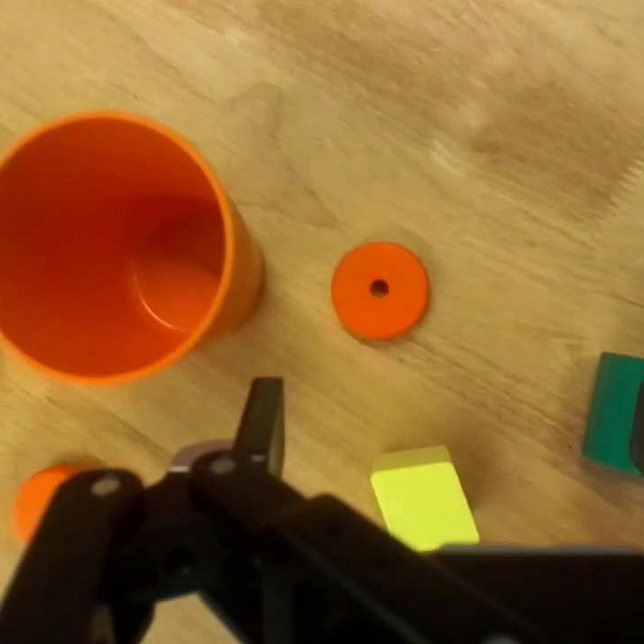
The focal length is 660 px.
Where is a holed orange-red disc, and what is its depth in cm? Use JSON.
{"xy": [381, 287], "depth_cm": 25.0}
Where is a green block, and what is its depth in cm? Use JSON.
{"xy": [623, 369], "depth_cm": 22.7}
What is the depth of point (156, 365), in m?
0.179
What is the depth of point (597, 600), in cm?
8.6
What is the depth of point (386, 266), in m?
0.245
